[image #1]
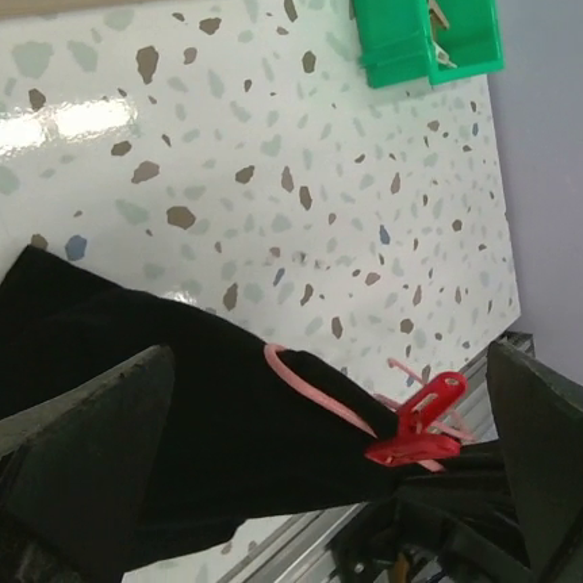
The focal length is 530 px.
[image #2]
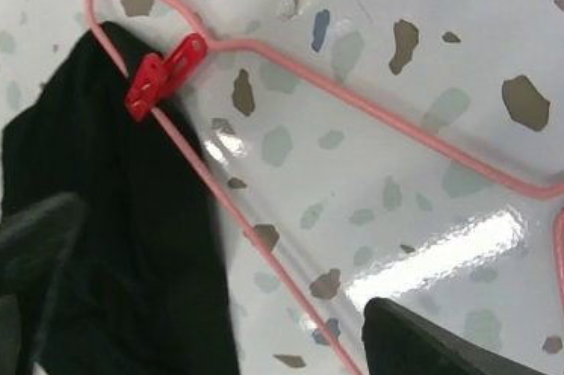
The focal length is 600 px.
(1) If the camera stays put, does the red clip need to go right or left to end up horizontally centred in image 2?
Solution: Right.
